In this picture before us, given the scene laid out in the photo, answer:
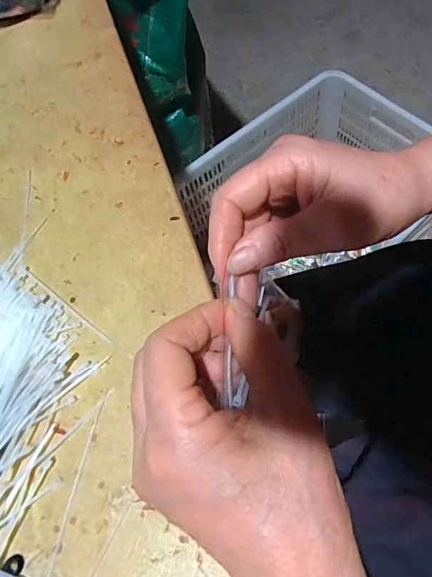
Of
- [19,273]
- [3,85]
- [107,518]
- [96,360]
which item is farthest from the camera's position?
[3,85]

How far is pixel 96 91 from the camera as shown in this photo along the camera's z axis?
386 millimetres

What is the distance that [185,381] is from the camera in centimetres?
17.6

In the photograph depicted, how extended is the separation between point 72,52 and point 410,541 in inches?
20.66

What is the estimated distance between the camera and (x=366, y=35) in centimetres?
132.4

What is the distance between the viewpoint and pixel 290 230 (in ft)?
0.665

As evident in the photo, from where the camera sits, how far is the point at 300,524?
160 mm

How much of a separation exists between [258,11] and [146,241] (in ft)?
5.019

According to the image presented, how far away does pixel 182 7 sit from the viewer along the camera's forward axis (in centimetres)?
58.4

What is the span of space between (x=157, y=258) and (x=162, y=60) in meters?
0.498

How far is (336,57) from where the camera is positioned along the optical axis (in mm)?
1322

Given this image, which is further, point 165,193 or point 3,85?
point 3,85

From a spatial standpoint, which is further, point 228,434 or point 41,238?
point 41,238

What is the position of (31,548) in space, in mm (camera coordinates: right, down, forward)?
(-99, 138, 264)

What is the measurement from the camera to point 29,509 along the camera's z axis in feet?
0.887

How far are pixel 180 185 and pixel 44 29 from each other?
0.448m

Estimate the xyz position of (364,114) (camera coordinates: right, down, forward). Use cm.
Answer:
(36.6, -43.1, 93.5)

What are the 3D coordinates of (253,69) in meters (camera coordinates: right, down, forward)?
(0.129, -0.765, 1.327)

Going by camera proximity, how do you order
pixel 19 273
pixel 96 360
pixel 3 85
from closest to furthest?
1. pixel 96 360
2. pixel 19 273
3. pixel 3 85

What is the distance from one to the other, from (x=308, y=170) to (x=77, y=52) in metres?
0.340

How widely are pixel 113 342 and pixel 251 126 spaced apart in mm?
708

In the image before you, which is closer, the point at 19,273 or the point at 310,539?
the point at 310,539

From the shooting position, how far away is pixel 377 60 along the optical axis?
1281 millimetres
